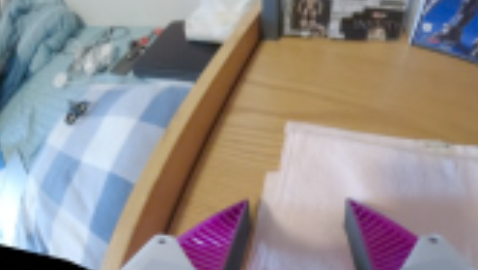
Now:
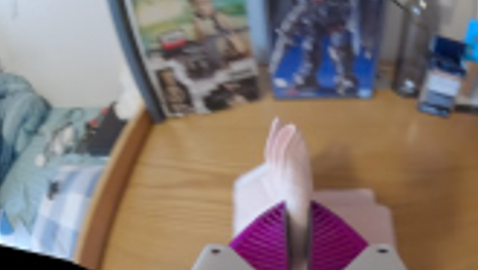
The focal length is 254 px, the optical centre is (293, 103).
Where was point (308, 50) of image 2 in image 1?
[465, 3]
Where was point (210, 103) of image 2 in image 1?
[347, 27]
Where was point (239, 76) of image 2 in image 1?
[389, 6]
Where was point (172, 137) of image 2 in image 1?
[296, 58]
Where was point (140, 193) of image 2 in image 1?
[255, 122]
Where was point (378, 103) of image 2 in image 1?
out of view
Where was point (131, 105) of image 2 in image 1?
[211, 22]
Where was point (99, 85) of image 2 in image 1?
[160, 0]
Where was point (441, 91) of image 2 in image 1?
out of view
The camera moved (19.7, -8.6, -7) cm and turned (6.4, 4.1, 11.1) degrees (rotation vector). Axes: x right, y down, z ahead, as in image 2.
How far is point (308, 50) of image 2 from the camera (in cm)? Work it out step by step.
Match in image 1: (465, 3)
Lens distortion: too large to triangulate
Depth ≈ 41.9 cm
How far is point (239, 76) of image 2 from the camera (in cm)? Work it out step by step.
Match in image 1: (389, 6)
Lens distortion: too large to triangulate
Depth ≈ 45.7 cm
